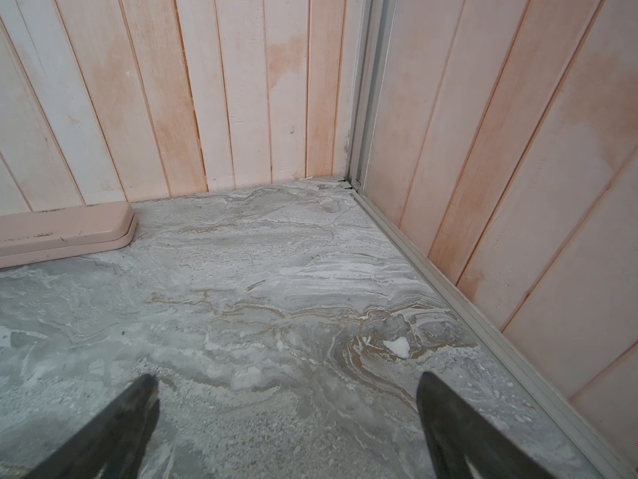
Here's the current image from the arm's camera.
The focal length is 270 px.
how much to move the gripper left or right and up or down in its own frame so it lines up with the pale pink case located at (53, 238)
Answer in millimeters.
The gripper should go 277 millimetres left and 53 millimetres down.
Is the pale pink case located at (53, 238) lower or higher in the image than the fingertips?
The pale pink case located at (53, 238) is higher in the image.
